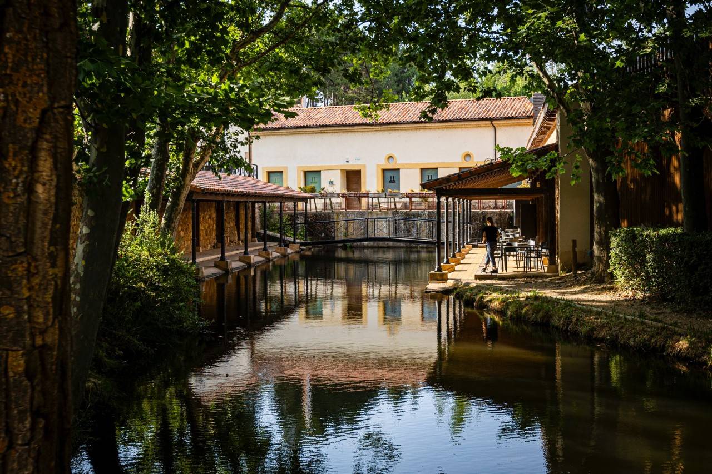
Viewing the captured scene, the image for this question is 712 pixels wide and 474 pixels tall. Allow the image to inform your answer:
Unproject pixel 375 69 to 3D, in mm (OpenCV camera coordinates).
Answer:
(412, -3502, 15039)

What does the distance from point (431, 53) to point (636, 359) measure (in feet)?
20.6

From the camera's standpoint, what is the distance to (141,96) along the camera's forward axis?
16.4 ft

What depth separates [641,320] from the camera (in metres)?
10.3

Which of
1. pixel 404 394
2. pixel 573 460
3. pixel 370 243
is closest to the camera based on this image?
pixel 573 460

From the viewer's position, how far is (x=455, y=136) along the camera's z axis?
40.9m

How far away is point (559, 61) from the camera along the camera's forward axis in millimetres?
11555

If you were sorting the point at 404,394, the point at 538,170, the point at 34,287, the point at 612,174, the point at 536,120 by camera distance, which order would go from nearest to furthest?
the point at 34,287, the point at 404,394, the point at 612,174, the point at 538,170, the point at 536,120

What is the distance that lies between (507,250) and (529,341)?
912cm

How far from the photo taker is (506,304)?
13.5m

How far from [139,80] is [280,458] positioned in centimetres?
315

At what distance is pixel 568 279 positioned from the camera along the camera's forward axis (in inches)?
627

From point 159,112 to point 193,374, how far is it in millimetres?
4447

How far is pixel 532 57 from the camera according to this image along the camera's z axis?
12172 millimetres

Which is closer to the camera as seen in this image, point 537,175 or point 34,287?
point 34,287

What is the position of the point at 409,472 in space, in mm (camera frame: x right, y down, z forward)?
(418, 1832, 5617)

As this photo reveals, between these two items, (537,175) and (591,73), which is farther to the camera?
(537,175)

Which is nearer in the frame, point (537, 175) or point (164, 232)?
point (164, 232)

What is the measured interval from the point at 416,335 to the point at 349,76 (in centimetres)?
501

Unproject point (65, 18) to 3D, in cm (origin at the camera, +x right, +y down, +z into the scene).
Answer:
(-103, -78, 257)

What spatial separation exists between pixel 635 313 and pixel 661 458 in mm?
5536

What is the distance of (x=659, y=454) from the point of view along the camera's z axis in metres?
5.87

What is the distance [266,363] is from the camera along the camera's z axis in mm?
9539
